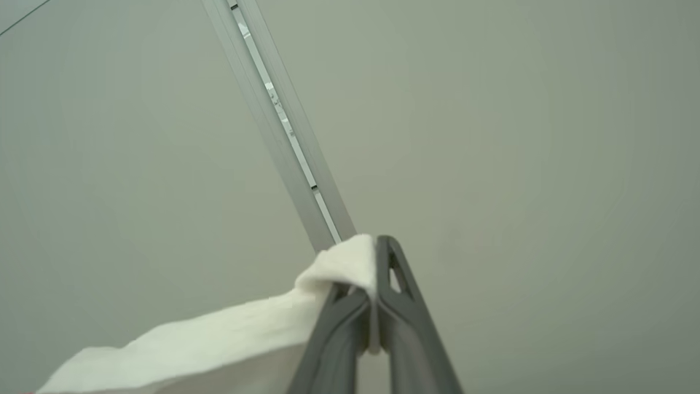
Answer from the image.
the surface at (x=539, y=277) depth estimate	545 mm
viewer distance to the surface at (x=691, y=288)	500 mm
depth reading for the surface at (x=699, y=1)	454 mm
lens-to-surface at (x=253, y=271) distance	582 mm
